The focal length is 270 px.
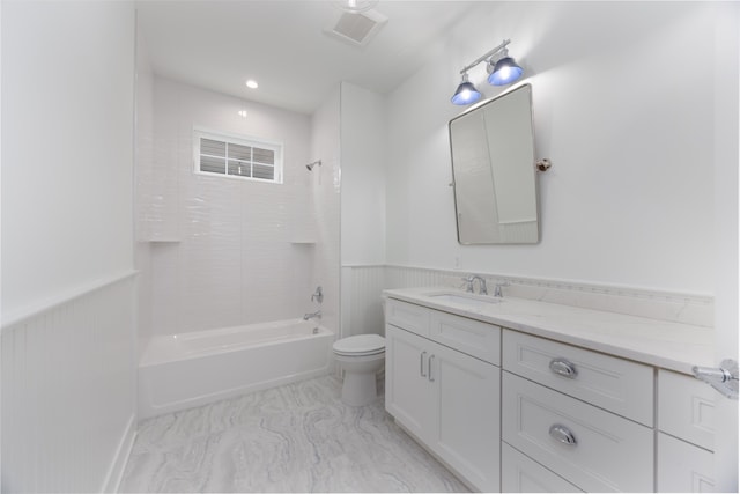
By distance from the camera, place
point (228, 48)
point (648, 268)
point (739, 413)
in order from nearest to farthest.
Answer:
1. point (739, 413)
2. point (648, 268)
3. point (228, 48)

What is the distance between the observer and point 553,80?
1487 mm

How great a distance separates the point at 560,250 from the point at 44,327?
6.69ft

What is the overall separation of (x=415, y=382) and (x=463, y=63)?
7.25 ft

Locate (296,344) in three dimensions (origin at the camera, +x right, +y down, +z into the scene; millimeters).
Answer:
(-676, 894, 2512)

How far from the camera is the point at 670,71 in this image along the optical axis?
1115mm

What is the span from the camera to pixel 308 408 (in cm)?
206

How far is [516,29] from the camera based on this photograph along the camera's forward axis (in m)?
1.65

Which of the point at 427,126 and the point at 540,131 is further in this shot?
the point at 427,126

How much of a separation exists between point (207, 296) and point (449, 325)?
8.34 feet

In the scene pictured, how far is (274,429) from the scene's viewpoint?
5.96 feet

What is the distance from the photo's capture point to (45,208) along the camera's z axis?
0.76 metres

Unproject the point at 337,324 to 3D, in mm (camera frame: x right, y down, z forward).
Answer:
(-321, 755, 2658)

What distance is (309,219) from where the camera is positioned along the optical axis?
3340 millimetres

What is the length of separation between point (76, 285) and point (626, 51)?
7.94 feet

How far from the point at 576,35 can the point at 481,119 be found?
0.58 m

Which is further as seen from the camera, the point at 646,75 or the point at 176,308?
the point at 176,308

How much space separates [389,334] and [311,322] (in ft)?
5.08

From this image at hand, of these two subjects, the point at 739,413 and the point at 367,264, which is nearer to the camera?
the point at 739,413

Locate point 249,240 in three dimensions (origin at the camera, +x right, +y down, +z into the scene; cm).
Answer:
(-135, -8, 304)

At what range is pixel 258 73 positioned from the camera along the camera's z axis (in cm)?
250

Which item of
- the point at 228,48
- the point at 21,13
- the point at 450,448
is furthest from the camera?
the point at 228,48

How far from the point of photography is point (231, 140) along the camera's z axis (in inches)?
119
